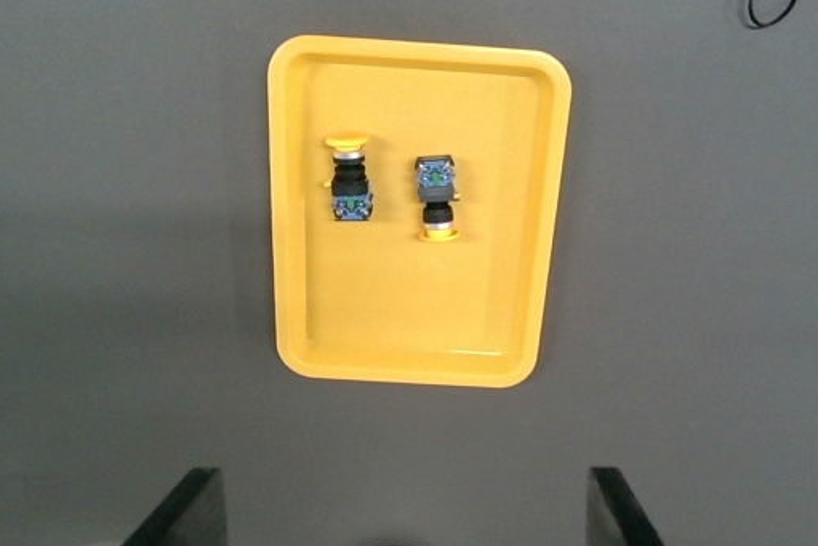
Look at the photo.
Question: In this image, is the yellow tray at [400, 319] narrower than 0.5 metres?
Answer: yes

